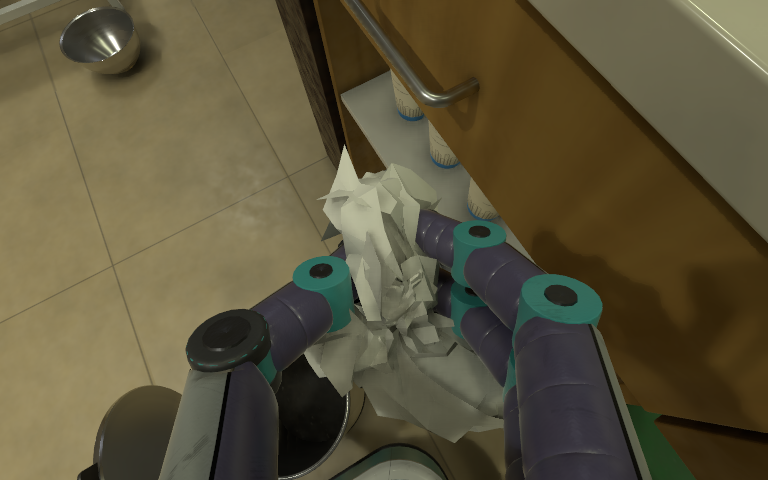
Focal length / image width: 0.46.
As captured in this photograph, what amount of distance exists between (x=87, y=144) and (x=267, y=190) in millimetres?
685

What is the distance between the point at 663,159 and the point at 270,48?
1.535m

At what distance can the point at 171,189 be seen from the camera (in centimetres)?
122.3

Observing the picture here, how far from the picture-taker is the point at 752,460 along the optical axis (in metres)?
0.190

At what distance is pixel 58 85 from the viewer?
138.5cm

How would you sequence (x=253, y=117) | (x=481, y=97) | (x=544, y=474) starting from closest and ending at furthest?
(x=544, y=474)
(x=481, y=97)
(x=253, y=117)

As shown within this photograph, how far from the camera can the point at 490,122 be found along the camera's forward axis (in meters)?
0.252

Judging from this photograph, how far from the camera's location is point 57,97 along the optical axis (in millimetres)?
1367

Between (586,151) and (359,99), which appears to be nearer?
(586,151)

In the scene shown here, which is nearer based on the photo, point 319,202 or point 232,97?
point 319,202

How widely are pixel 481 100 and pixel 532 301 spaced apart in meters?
0.209

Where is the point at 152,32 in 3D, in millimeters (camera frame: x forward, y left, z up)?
(1455, 911, 817)

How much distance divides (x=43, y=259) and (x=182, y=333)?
0.536 meters

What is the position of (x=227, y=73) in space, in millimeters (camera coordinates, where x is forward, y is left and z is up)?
(1374, 582, 619)

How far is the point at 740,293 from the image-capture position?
0.150 meters

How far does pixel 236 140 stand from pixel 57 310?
2.442 feet

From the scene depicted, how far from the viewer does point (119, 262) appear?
45.14 inches

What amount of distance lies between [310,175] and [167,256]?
0.509 m

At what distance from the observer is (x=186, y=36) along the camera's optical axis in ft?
4.730

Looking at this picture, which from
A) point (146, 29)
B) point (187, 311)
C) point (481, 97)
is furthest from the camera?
point (146, 29)

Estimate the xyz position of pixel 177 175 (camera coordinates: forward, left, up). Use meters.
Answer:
(1.240, 0.693, 0.216)

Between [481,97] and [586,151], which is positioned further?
[481,97]

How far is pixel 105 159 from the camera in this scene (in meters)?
1.271
